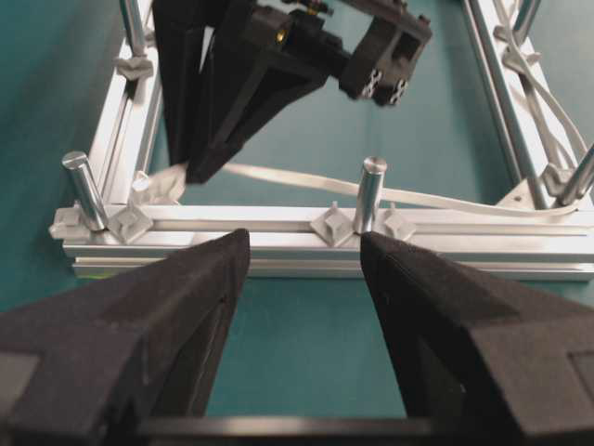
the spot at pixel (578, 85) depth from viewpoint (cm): 45.2
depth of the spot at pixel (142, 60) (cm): 40.5
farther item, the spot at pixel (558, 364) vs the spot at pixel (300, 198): spot at pixel (300, 198)
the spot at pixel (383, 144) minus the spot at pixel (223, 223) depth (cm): 7.3
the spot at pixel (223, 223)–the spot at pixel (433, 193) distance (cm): 14.1
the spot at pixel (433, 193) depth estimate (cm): 38.3
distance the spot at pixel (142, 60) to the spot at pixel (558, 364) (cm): 38.3
